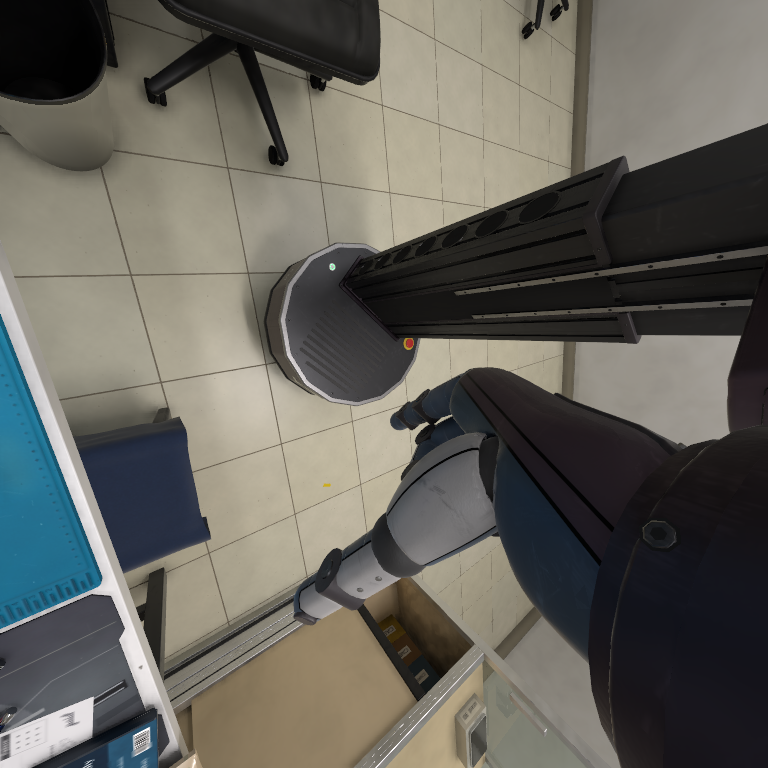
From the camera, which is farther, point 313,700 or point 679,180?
point 313,700

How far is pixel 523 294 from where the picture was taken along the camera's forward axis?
549 millimetres

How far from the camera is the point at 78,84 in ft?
2.306

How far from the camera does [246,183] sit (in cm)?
95.5

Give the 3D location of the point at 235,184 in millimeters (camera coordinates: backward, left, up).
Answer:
(-938, 461, 620)

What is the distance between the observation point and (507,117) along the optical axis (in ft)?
5.161

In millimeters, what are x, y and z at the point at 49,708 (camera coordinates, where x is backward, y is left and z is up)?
(-278, 308, -298)

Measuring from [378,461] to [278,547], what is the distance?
52.9 centimetres

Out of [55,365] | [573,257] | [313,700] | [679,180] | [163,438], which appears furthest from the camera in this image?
[313,700]

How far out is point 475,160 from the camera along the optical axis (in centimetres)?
148.9

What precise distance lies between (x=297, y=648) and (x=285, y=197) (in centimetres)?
154.5

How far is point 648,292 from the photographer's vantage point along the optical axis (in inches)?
16.69

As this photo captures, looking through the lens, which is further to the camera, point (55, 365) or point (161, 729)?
point (55, 365)

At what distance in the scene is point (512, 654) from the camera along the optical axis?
7.399 ft

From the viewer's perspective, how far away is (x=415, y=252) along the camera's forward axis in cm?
67.7

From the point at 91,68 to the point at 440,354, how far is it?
1.376 meters

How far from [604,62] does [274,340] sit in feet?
8.133

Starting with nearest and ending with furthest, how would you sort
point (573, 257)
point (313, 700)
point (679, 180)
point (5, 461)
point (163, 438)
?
point (5, 461) → point (679, 180) → point (573, 257) → point (163, 438) → point (313, 700)

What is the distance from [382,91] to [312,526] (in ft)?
5.745

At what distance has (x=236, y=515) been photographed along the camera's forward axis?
1.079 metres

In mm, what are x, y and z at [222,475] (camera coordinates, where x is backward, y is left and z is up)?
(-1034, 553, -313)

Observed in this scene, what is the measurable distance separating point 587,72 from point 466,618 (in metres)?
3.486

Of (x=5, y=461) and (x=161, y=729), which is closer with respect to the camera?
(x=5, y=461)
